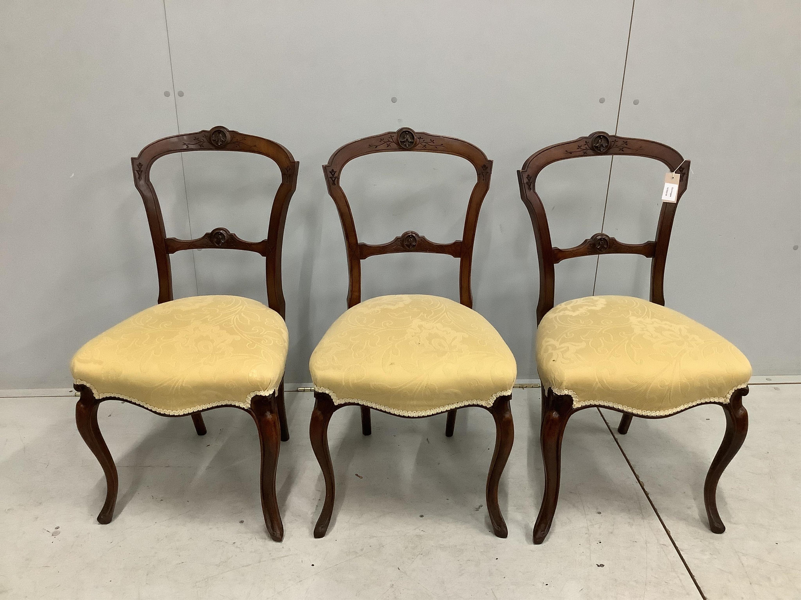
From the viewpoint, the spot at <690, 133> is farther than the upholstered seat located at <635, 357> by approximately 0.48 m.
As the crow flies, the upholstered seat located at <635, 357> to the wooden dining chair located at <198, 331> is 0.98 m.
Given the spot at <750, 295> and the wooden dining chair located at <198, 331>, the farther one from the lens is the spot at <750, 295>.
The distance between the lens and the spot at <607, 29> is 1.75 m.
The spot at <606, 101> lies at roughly 1.81 m from the camera.
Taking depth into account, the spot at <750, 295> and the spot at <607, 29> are 0.98 m apart.
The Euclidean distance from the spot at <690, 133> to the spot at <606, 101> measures 0.27 m.
